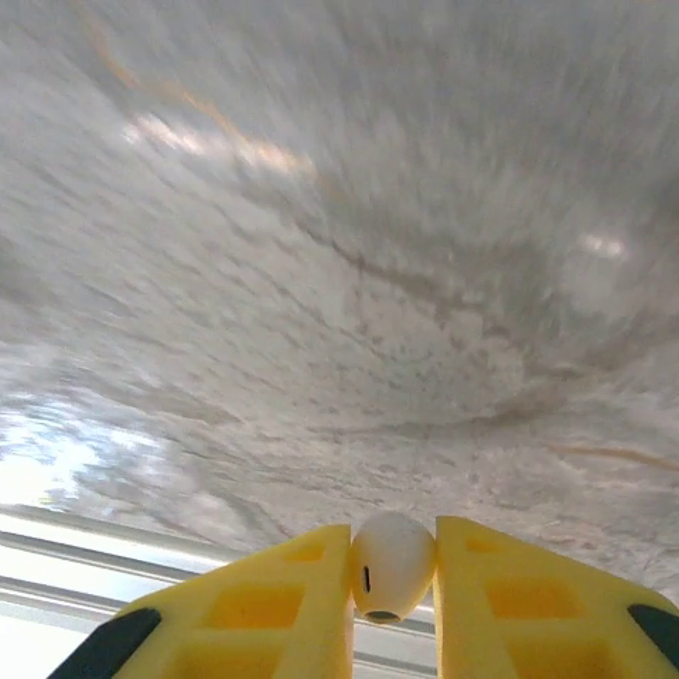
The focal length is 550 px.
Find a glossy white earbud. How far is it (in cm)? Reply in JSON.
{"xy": [392, 563], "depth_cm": 8.2}
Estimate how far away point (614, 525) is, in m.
0.12
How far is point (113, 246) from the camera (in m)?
0.09
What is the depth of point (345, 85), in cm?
7.0
